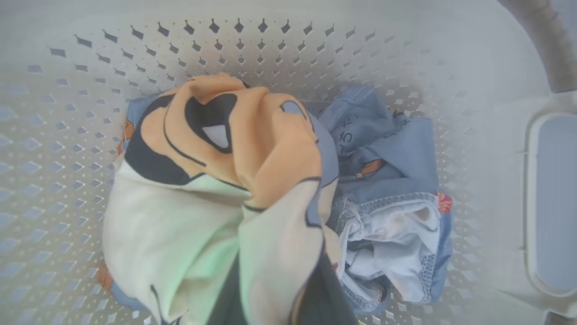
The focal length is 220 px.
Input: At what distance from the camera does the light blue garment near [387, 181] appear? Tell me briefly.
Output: 15.3 centimetres or so.
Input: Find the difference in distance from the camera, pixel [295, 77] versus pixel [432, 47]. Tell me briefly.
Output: Just about 5.3 centimetres.
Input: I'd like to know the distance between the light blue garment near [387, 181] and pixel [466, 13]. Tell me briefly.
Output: About 10.5 centimetres.
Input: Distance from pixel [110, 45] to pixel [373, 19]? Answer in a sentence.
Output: They're about 15.9 centimetres apart.
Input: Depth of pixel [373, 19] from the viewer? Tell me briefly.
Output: Roughly 13.3 centimetres from the viewpoint.
